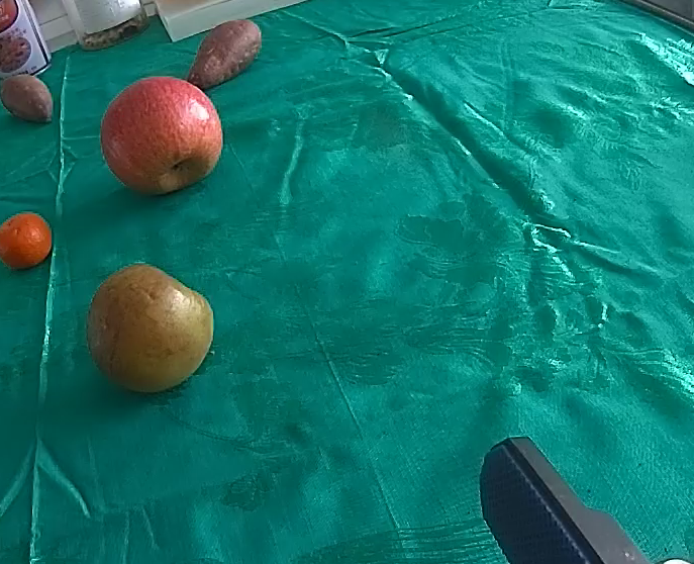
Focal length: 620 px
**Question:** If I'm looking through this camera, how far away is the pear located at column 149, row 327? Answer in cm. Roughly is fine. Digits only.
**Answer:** 22

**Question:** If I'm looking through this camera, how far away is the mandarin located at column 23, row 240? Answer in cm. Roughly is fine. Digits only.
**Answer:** 30

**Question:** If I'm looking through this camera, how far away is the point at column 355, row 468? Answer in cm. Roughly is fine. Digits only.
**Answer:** 20

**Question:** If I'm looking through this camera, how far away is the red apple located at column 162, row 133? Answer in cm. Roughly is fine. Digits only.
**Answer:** 31

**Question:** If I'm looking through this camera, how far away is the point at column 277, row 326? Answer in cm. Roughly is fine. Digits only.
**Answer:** 26

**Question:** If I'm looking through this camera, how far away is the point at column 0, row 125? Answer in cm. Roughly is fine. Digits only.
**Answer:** 49

